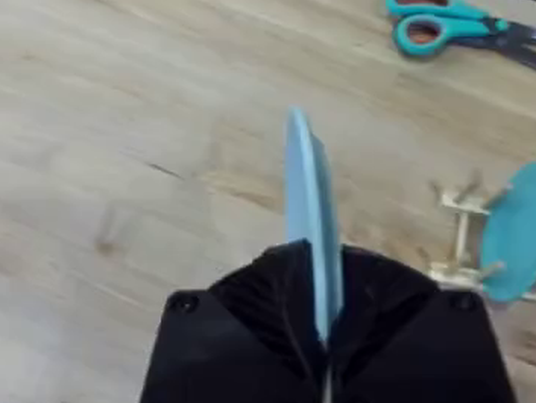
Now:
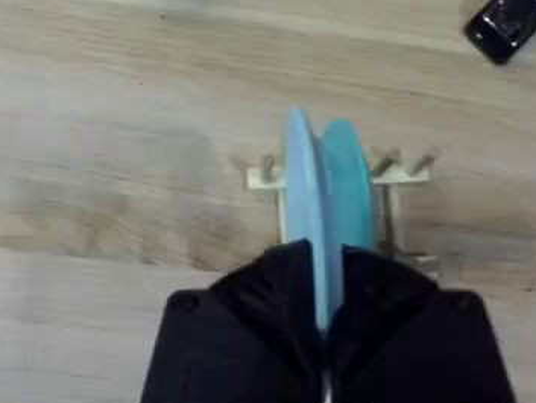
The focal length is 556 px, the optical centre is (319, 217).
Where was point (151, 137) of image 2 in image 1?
[376, 154]
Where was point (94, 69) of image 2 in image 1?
[347, 99]
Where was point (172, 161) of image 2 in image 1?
[387, 174]
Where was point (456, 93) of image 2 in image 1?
out of view
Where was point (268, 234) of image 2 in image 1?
[445, 243]
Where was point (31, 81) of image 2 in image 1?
[302, 97]
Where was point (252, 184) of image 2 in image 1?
[445, 202]
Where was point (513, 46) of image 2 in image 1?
out of view
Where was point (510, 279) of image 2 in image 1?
out of view
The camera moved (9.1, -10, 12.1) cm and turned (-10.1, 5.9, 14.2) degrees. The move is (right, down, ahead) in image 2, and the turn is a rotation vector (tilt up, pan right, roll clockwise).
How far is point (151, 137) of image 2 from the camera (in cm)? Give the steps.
Match in image 1: (376, 154)
Lens distortion: small
Without the rotation = (376, 154) rotated by (10.1, -5.9, -14.2) degrees = (290, 47)
Shift in x = 290 - 151 = 139 px
Pixels from centre = 290 - 319 = -29 px
Depth = (focal length × move right - pixels from centre × move ahead) / shift = (556 × 9.1 - (-29) × 12.1) / 139 = (5059.6 - (-350.9)) / 139 = 5410.5 / 139 = 38.9 cm
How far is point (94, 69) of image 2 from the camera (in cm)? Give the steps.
Match in image 1: (347, 99)
Lens distortion: small
Without the rotation = (347, 99) rotated by (10.1, -5.9, -14.2) degrees = (246, -4)
Shift in x = 246 - 94 = 152 px
Pixels from centre = 246 - 319 = -73 px
Depth = (focal length × move right - pixels from centre × move ahead) / shift = (556 × 9.1 - (-73) × 12.1) / 152 = (5059.6 - (-883.3)) / 152 = 5942.9 / 152 = 39.1 cm
